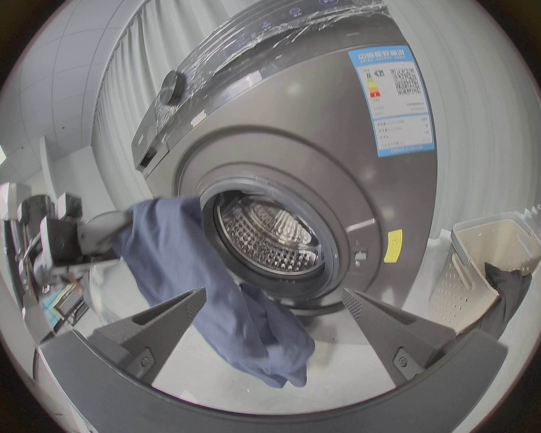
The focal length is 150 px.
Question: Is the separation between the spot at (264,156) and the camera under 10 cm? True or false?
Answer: False

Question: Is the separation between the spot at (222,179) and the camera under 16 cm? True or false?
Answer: False

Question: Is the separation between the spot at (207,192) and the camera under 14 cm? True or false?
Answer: False

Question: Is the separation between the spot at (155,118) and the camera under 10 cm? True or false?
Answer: False

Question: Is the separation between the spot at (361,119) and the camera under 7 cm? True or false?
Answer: False

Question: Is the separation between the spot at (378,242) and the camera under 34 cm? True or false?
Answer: True

